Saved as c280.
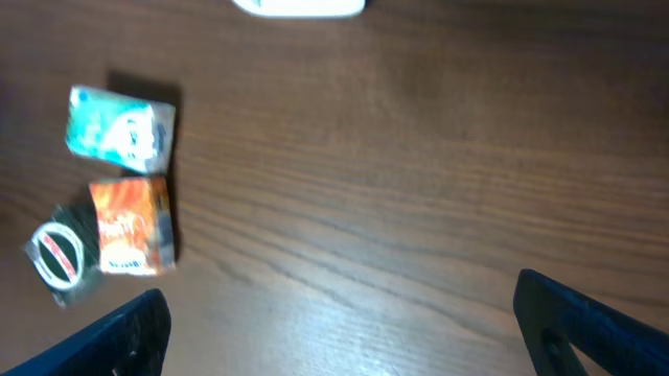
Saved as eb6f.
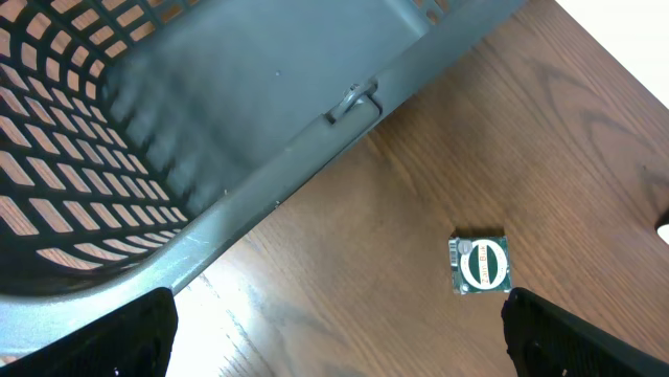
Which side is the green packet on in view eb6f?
right
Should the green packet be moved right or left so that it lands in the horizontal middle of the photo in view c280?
right
